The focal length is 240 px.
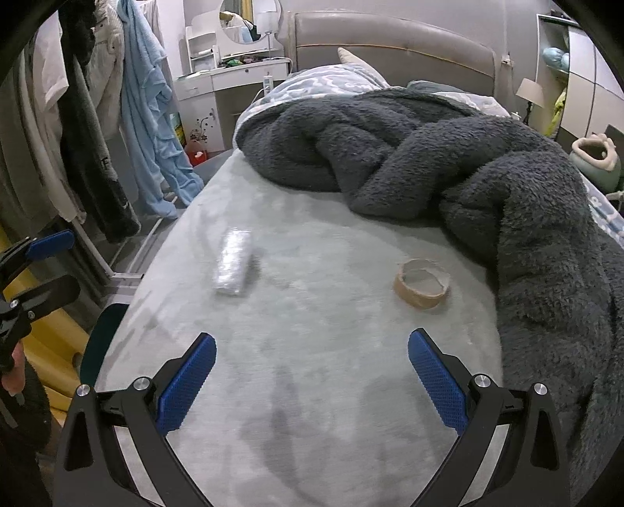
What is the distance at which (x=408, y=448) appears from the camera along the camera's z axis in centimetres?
11.8

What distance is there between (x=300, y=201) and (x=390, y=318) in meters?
0.199

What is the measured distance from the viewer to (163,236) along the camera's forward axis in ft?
3.250

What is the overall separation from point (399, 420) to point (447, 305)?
0.382ft

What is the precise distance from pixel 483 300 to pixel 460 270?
0.147 ft

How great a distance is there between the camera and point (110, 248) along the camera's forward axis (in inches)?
32.22

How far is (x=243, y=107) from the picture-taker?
142.0cm

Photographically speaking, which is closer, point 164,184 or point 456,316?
point 456,316

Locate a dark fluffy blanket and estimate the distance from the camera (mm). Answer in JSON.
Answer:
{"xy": [488, 164], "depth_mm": 164}

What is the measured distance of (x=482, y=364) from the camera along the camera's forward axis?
154 millimetres

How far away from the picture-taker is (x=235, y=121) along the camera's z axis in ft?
5.003

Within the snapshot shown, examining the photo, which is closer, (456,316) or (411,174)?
(456,316)

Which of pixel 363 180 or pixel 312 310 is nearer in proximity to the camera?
pixel 312 310

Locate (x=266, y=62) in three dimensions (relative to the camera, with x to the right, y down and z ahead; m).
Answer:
(-0.264, -1.187, 1.029)

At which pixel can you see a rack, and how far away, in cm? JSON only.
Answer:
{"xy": [154, 236], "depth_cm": 99.6}

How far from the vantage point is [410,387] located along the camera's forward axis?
151 millimetres

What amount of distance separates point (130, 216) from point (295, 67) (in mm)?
1296

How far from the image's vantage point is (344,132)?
0.258 m

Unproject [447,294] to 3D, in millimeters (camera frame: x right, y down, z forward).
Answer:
(133, 31, 206)
